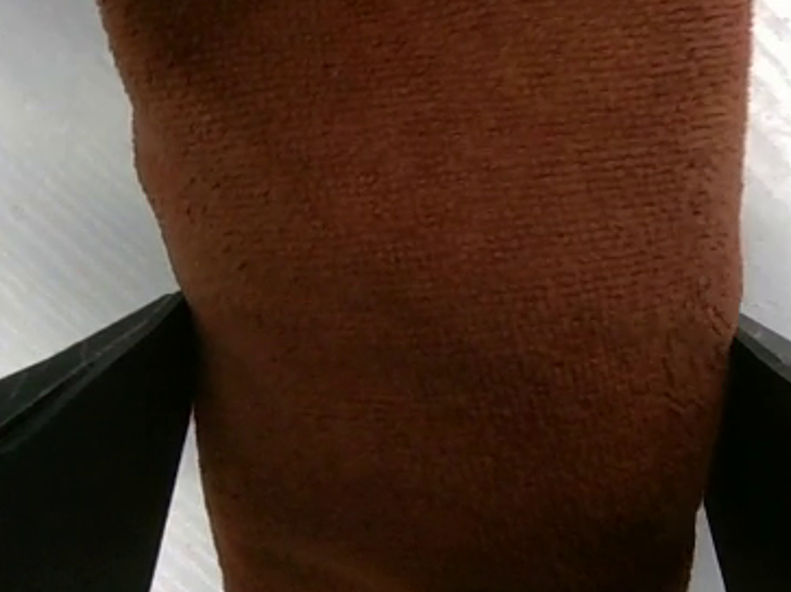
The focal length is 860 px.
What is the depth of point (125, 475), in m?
0.115
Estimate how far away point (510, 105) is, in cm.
11.0
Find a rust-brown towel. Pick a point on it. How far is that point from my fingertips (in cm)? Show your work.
Where the fingertips would meet: pixel (434, 315), depth ≈ 14.9 cm
Rust-brown towel: pixel (441, 175), depth ≈ 11.1 cm
Forward = object depth - fingertip depth = 11.1 - 14.9 = -3.8 cm
Right of the fingertips ≈ 0.1 cm
Down from the fingertips ≈ -2.3 cm
Total distance = √(forward² + right² + down²) = √((-3.8)² + 0.1² + (-2.3)²) = 4.4 cm
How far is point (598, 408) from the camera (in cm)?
11.4
